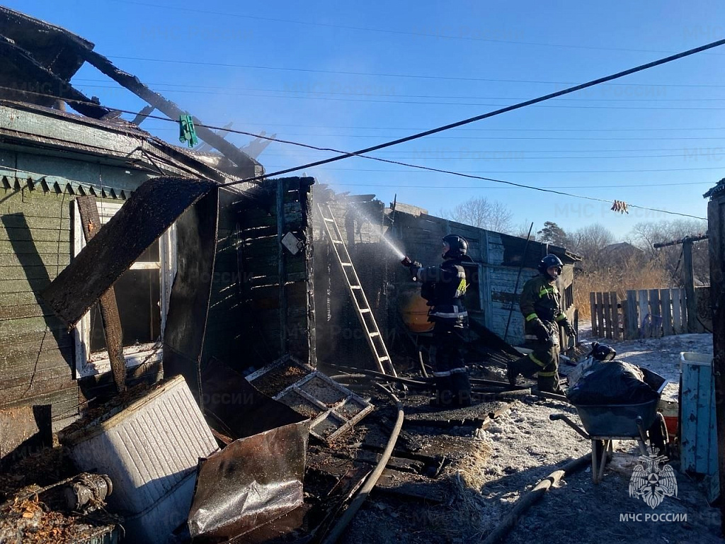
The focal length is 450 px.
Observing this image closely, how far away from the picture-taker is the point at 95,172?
4.73m

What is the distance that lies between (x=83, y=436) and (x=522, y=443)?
14.7ft

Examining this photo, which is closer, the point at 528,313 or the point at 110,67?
the point at 528,313

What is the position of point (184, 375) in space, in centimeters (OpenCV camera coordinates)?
(-170, 98, 426)

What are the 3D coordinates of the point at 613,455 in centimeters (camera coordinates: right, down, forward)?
(260, 190, 462)

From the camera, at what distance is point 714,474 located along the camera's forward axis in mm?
3828

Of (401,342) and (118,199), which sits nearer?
(118,199)

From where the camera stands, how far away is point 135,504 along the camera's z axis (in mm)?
3293

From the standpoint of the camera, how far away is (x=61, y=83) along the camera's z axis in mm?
9062

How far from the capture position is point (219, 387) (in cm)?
532

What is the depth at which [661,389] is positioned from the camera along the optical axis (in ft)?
12.6

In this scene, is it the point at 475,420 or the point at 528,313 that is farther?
the point at 528,313

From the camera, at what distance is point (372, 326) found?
30.8 ft

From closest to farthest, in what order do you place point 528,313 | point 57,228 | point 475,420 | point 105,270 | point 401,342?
point 105,270
point 57,228
point 475,420
point 528,313
point 401,342

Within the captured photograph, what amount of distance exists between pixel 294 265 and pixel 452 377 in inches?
114

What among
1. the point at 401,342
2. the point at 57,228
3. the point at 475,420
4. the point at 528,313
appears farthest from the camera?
the point at 401,342

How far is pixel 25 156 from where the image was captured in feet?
13.5

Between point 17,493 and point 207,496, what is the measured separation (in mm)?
1226

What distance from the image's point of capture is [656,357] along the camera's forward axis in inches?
433

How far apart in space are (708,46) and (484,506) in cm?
374

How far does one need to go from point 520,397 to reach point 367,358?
3.20 metres

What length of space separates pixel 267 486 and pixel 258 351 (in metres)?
3.52

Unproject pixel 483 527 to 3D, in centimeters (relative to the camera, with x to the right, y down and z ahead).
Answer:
(97, 203, 356)
